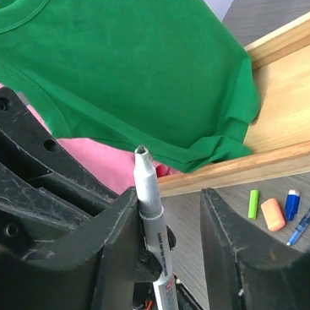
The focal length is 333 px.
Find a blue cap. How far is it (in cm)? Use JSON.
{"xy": [292, 204], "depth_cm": 42.6}
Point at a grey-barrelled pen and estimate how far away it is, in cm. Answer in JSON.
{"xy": [152, 236], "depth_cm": 13.6}
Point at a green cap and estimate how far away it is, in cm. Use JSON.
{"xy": [253, 204], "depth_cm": 47.5}
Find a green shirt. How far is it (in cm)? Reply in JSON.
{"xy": [121, 40], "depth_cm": 42.4}
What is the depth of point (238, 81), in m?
0.551
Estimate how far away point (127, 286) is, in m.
0.096
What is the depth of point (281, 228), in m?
0.435
